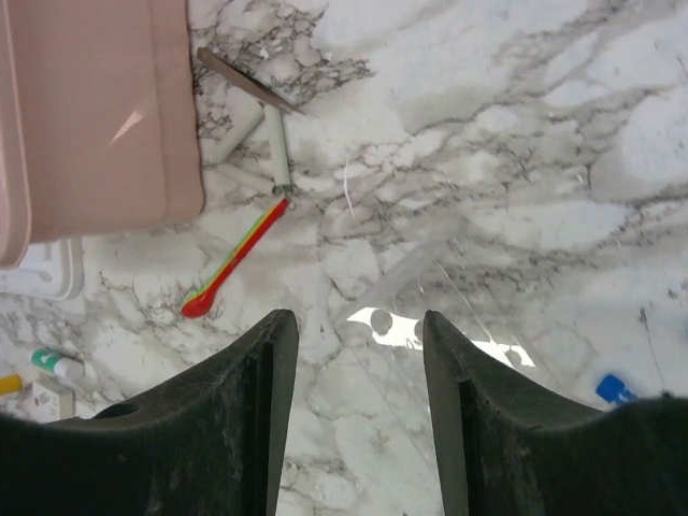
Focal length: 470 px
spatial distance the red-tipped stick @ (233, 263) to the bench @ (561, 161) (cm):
23.8
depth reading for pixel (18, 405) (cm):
60.0
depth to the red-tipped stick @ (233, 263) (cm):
35.8
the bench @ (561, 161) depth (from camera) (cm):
22.8
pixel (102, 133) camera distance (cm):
29.3
